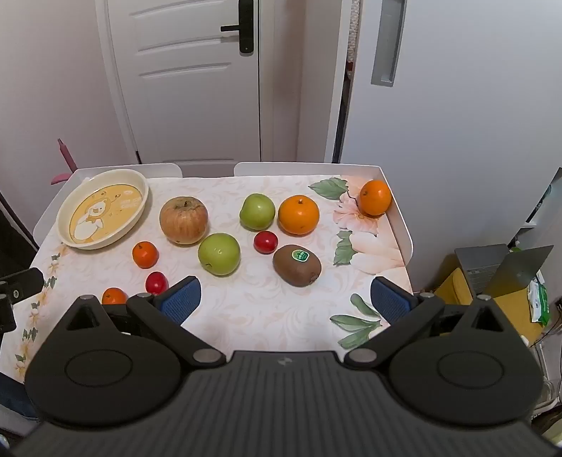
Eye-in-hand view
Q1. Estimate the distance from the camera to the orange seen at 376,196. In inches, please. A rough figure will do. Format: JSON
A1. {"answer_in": 16}

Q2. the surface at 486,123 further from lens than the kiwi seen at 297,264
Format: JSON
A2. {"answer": true}

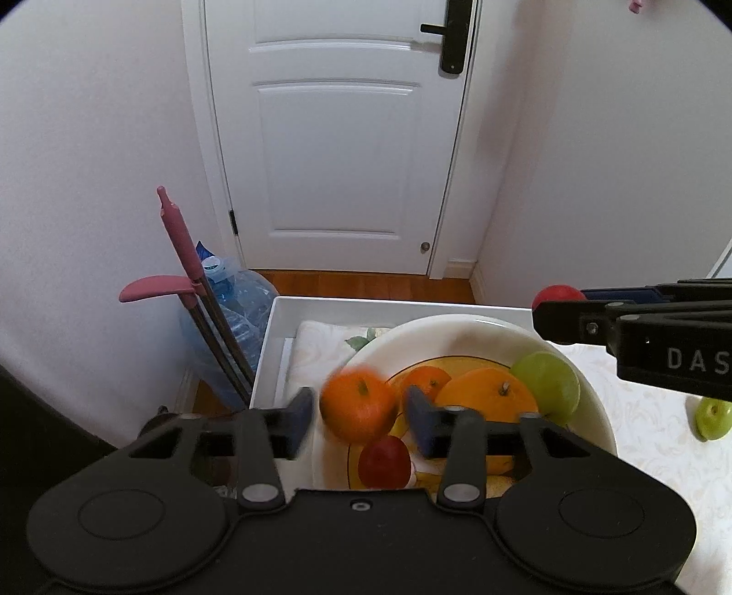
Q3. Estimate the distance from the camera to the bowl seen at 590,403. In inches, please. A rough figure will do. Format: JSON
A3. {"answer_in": 8}

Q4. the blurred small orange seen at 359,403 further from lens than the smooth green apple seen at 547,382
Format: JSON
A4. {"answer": false}

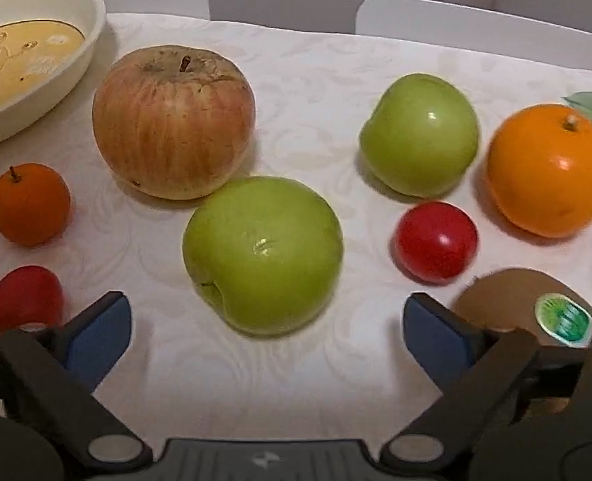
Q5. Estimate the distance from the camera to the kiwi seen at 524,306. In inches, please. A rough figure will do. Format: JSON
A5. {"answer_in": 6}

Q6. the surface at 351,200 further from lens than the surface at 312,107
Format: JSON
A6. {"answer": false}

